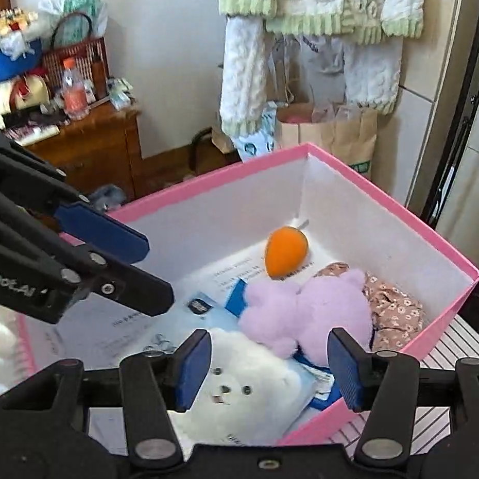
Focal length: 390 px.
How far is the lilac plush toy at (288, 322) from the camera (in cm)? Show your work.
Physical size: about 10.0 cm
Edges: (240, 328), (371, 314)
Size in pixels = sqrt((371 - 240)^2 + (328 - 314)^2) = 132 px
Depth = focal length * physical size / size in pixels = 390 * 10.0 / 132 = 29.5 cm
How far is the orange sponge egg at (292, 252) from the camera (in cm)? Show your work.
Physical size: about 4.0 cm
Edges: (265, 252), (307, 252)
Size in pixels = 307 - 265 = 42 px
Depth = focal length * physical size / size in pixels = 390 * 4.0 / 42 = 37.1 cm
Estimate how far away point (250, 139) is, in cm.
126.3
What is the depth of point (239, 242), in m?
0.385
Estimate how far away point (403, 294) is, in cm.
31.6
